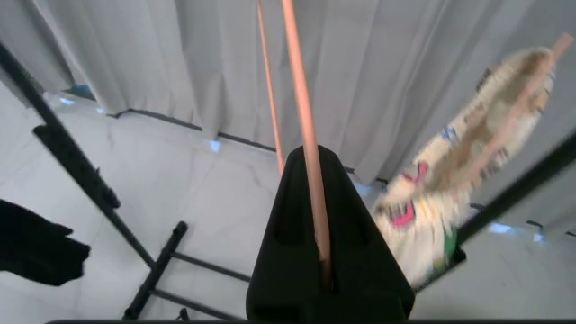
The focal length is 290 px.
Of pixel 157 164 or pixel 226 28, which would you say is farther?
pixel 157 164

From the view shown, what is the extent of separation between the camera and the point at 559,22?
0.75 meters

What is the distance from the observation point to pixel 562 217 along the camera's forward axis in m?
1.20

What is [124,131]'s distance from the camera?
148.7 cm

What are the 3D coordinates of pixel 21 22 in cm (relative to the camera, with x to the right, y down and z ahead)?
(-117.2, -62.4, 128.2)

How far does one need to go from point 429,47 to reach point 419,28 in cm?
6.7

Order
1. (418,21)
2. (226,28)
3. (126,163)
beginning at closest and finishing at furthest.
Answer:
(418,21) < (226,28) < (126,163)

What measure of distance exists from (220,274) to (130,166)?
0.68 meters

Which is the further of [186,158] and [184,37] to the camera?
[186,158]

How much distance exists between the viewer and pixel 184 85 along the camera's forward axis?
134.7cm

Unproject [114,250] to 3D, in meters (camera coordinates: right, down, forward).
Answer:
(-0.662, 0.342, 1.126)

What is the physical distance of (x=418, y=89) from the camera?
1011mm

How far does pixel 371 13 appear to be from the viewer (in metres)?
0.92

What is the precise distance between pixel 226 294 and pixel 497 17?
1186mm

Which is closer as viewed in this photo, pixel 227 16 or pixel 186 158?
pixel 227 16

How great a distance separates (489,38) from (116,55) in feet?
4.72

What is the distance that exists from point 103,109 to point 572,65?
1.88 meters

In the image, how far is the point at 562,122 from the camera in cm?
94.4

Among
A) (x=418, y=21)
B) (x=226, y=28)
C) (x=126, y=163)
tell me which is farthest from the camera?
(x=126, y=163)

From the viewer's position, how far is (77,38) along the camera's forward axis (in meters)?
1.22

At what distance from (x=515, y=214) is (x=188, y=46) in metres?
1.56

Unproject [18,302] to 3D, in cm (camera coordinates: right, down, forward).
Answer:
(-92.2, 48.5, 99.9)

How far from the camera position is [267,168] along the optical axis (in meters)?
1.40
